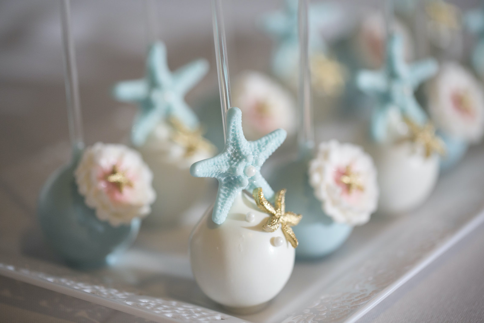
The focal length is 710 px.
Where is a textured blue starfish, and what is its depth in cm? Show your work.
Pixel: (238, 164)
Edges: (212, 218), (278, 129)
Size in the image = √((278 − 212)² + (218 − 129)²) = 111 px
True size ≈ 3.8 cm
Depth = focal length × true size / size in the image = 710 × 3.8 / 111 = 24.3 cm
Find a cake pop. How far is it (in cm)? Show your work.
Pixel: (168, 131)
Edges: (158, 41), (178, 220)
Size in the image = √((178 − 158)² + (220 − 41)²) = 180 px
True size ≈ 8.0 cm
Depth = focal length × true size / size in the image = 710 × 8.0 / 180 = 31.6 cm
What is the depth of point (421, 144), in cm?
31.1
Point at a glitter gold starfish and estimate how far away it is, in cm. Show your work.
Pixel: (278, 214)
Edges: (257, 187), (298, 243)
Size in the image = √((298 − 257)² + (243 − 187)²) = 69 px
True size ≈ 2.4 cm
Depth = focal length × true size / size in the image = 710 × 2.4 / 69 = 24.7 cm
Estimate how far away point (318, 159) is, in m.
0.274
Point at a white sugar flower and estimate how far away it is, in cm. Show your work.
Pixel: (344, 182)
Edges: (328, 142), (361, 223)
Size in the image = √((361 − 328)² + (223 − 142)²) = 87 px
True size ≈ 3.4 cm
Depth = focal length × true size / size in the image = 710 × 3.4 / 87 = 27.7 cm
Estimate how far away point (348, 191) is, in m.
0.272
